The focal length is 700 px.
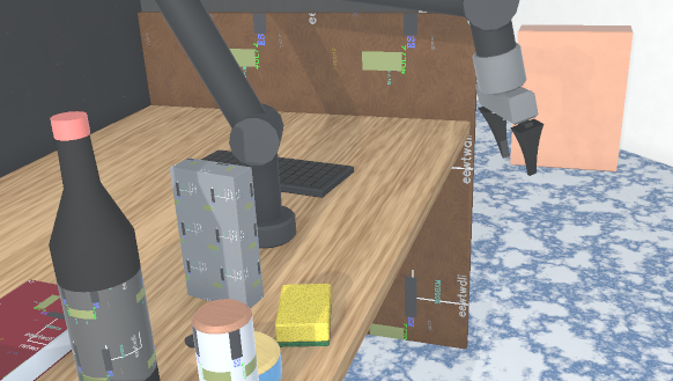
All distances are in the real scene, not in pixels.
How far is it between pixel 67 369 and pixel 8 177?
2.345 feet

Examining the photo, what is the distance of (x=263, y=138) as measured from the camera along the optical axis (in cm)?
96.6

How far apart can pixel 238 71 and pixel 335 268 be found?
0.300 m

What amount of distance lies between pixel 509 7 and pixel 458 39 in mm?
640

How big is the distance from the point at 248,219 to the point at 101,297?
0.798 ft

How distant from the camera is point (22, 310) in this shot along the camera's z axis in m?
0.830

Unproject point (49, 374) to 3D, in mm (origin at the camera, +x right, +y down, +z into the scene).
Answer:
(-314, 201, 761)

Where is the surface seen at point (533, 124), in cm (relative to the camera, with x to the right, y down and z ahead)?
(26.2, -8.7, 93.5)

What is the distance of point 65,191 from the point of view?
0.615 metres

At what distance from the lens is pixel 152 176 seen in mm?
1328

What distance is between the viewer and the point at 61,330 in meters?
0.786

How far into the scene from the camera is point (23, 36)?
138.8cm

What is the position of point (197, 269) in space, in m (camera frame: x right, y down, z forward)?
(-0.175, 0.099, 0.881)

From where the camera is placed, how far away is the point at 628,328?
1.852 m

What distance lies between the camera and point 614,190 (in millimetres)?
2718

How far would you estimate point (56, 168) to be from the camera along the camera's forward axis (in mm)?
1395
